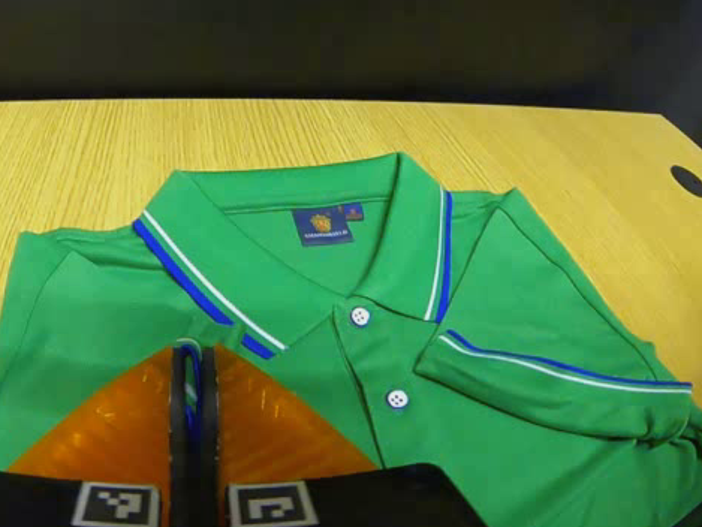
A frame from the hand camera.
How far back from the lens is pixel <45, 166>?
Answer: 22.6 centimetres.
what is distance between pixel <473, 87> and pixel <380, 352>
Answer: 31.7 centimetres.
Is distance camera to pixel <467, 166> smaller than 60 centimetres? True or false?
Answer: True.
